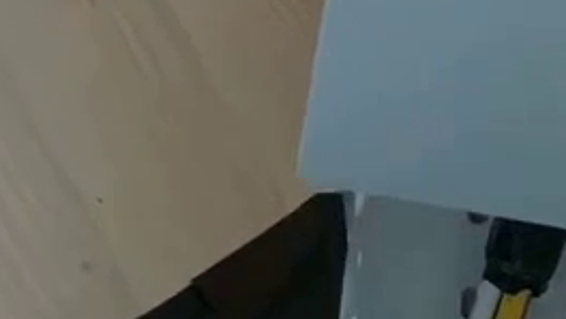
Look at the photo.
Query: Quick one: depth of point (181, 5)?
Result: It's about 6.5 inches away.
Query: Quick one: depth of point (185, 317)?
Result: It's about 2.8 inches away.
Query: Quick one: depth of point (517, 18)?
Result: It's about 3.4 inches away.
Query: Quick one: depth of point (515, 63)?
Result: It's about 3.4 inches away.
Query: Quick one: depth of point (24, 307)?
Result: It's about 7.4 inches away.
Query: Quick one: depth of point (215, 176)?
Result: It's about 6.7 inches away.
